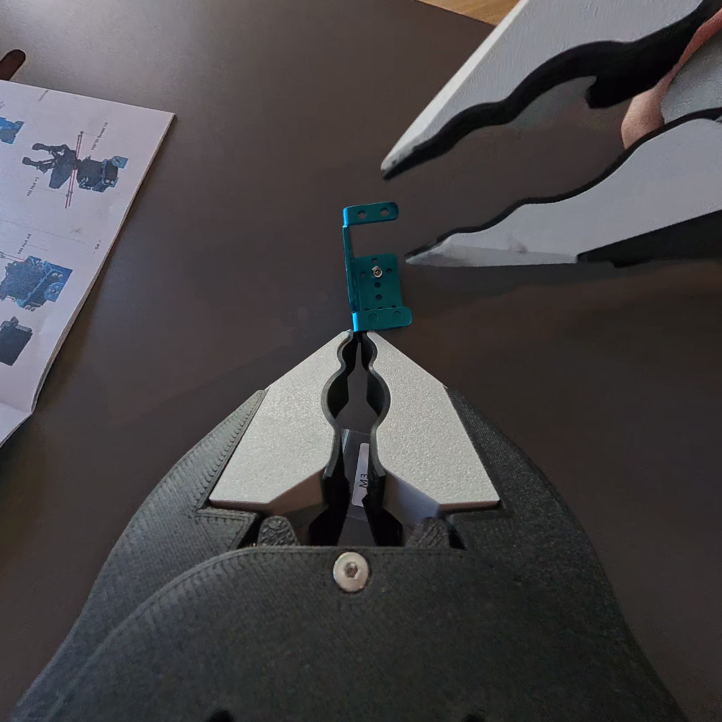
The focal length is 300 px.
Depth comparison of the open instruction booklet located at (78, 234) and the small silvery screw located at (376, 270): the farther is the open instruction booklet.
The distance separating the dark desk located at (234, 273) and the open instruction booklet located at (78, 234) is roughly 11.2 centimeters.
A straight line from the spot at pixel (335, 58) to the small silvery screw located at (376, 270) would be 16.1 centimeters long.
